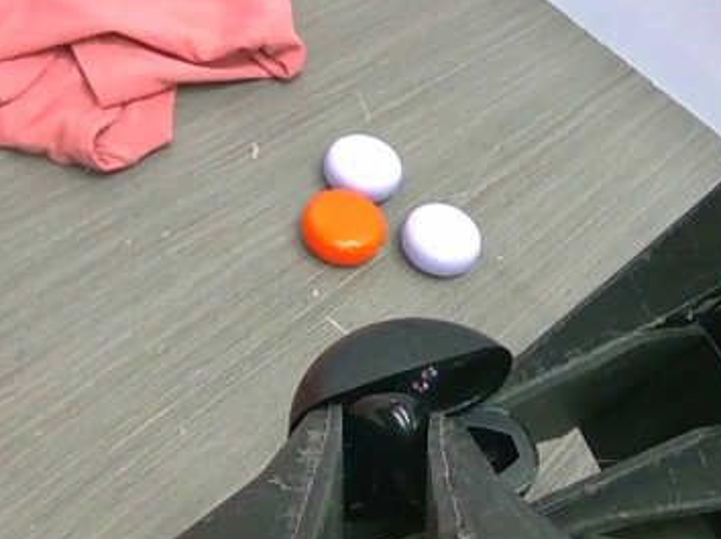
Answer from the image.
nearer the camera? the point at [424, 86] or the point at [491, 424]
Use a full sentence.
Measured from the camera, the closer of the point at [424, 86] and the point at [491, 424] is the point at [491, 424].
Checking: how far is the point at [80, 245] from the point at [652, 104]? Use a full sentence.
distance from the point at [80, 245] to the point at [652, 104] is roughly 45.0 centimeters
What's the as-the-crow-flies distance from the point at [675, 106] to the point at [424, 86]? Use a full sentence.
Taking depth into account, the point at [675, 106] and the point at [424, 86] are 21.4 centimeters apart.
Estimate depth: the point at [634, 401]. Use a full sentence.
From the viewpoint of this photo, the point at [634, 401] is 20.0 centimeters away.
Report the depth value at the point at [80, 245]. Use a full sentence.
The distance between the camera and the point at [80, 245] comes out to 44.3 centimeters.
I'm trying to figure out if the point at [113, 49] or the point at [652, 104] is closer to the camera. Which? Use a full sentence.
In the comparison between the point at [113, 49] and the point at [652, 104], the closer to the camera is the point at [113, 49].
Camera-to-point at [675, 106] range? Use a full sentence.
Relative to the camera, the point at [675, 106] sits at a depth of 64.6 centimeters.
